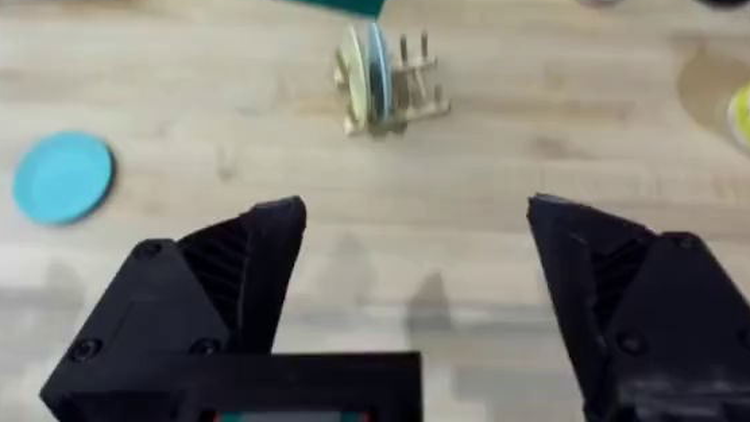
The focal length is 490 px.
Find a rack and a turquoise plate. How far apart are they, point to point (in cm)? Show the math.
Rack: at (382, 77), depth ≈ 49.8 cm
Turquoise plate: at (64, 177), depth ≈ 58.5 cm
Gap in the image plane ≈ 39.7 cm
Depth gap = 58.5 − 49.8 = 8.7 cm
Straight-line distance = √(gap in the image plane² + depth gap²) = √(39.7² + 8.7²) = 40.6 cm
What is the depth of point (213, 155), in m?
0.59
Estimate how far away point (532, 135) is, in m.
0.59
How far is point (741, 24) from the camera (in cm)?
63.3
